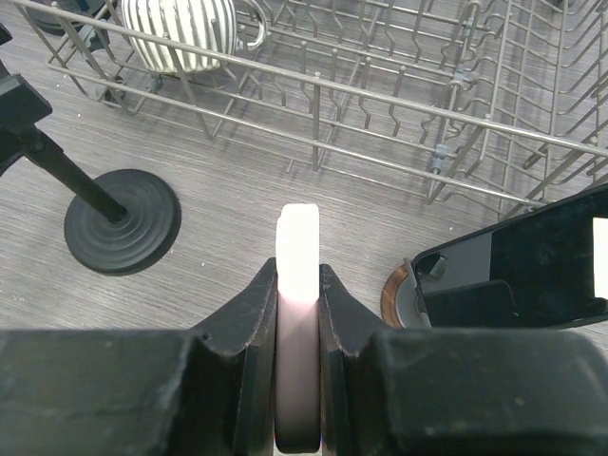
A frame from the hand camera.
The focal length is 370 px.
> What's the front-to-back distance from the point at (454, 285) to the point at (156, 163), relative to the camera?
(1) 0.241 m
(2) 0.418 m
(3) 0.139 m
(3)
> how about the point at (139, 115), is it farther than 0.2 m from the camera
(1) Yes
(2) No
(1)
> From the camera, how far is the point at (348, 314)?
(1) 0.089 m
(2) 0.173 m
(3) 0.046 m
(1)
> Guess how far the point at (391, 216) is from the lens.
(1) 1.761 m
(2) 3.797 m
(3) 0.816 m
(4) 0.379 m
(4)
